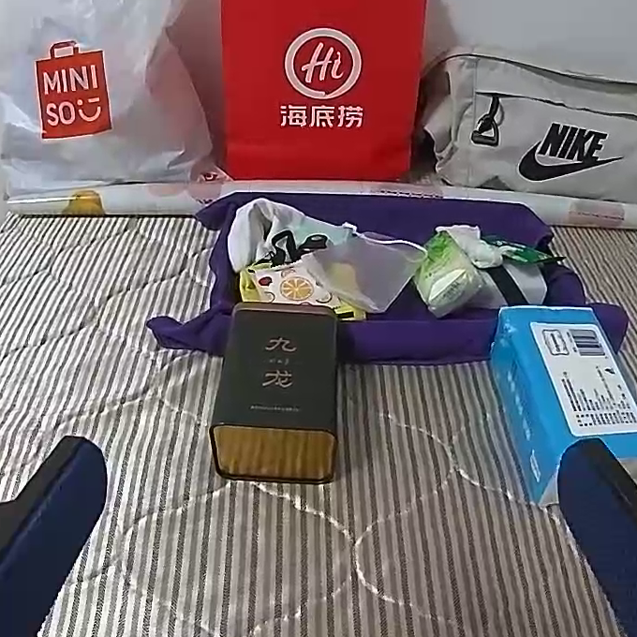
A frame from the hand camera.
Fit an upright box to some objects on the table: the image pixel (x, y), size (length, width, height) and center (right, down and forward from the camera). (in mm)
- dark green box: [274, 418]; [111, 78, 65]; [-29, 57, 407] mm

